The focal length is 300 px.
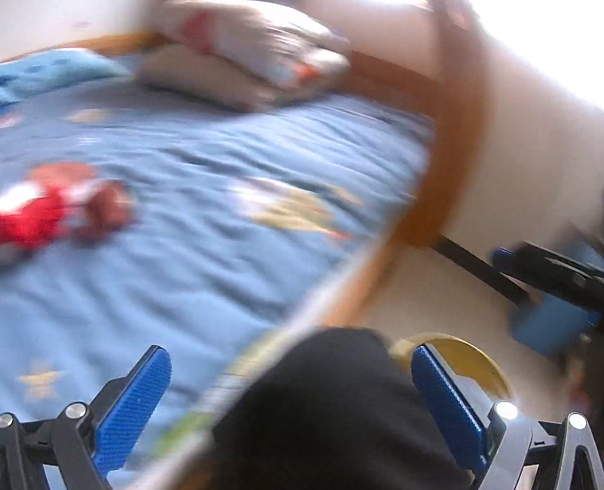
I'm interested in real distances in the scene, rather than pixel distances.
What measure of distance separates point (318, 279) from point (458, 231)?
100.0cm

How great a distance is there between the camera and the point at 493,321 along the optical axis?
943 millimetres

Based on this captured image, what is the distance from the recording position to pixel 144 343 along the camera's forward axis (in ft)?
0.66

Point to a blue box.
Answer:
(548, 318)

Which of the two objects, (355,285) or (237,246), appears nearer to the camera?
(237,246)

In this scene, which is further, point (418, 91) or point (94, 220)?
point (418, 91)

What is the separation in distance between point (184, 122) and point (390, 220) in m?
0.46

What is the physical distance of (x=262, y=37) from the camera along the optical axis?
1.966 ft

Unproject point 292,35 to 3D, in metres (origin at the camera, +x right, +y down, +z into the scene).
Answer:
(-0.018, -0.537, 0.631)

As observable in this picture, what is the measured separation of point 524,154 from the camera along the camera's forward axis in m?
0.83

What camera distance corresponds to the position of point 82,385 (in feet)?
0.51

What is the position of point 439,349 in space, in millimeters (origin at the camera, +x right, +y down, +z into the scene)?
(239, 176, 455)

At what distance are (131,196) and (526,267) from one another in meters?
0.39

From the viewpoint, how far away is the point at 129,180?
35.0cm

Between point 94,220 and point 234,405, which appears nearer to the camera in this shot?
point 234,405

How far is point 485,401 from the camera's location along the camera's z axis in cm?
6.8

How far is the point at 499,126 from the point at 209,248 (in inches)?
42.05

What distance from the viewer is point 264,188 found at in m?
0.41
